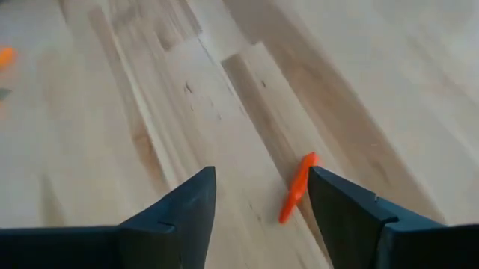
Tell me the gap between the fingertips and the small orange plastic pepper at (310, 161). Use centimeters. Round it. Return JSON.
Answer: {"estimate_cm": 9}
